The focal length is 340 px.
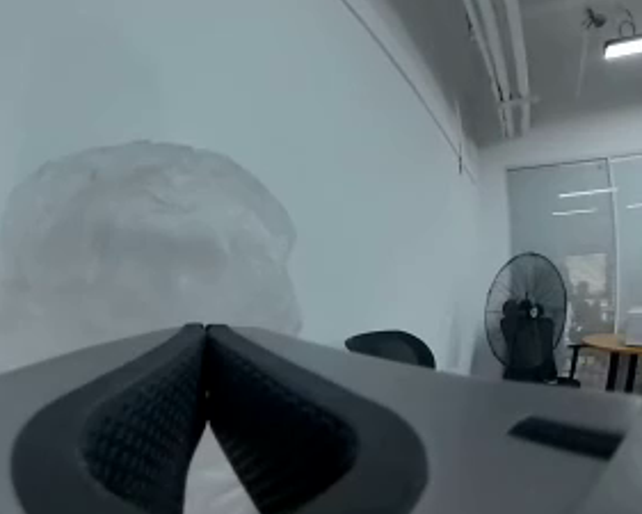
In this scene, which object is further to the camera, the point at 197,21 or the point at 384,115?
the point at 384,115

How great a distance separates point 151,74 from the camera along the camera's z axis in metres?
0.405

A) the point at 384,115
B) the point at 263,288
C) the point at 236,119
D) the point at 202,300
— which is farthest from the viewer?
the point at 384,115

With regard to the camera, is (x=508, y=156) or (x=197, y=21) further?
(x=508, y=156)

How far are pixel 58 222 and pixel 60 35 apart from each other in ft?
1.030

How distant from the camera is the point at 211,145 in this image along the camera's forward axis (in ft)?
1.705

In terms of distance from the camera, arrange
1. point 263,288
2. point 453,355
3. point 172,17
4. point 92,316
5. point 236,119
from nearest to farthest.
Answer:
1. point 92,316
2. point 263,288
3. point 172,17
4. point 236,119
5. point 453,355

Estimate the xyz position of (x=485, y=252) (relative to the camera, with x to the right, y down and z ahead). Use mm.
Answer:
(1819, 9, 3983)

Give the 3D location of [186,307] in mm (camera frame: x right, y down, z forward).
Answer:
(-81, 34, 207)

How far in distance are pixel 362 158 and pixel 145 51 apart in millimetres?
762

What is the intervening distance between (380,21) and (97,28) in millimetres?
1284

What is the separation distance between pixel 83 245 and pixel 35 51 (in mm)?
308

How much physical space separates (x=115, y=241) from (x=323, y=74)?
2.714ft

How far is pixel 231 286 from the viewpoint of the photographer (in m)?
0.228

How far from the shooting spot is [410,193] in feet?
4.930

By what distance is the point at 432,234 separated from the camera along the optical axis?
1.852 m

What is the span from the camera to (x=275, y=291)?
257mm

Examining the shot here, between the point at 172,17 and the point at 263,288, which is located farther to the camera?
the point at 172,17

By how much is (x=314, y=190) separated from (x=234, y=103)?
308 mm

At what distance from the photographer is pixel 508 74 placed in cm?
252.5

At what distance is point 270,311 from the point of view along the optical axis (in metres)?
0.256

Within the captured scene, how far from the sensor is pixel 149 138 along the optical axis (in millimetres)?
415

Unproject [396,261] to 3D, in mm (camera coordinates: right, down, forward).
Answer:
(278, 20, 1353)
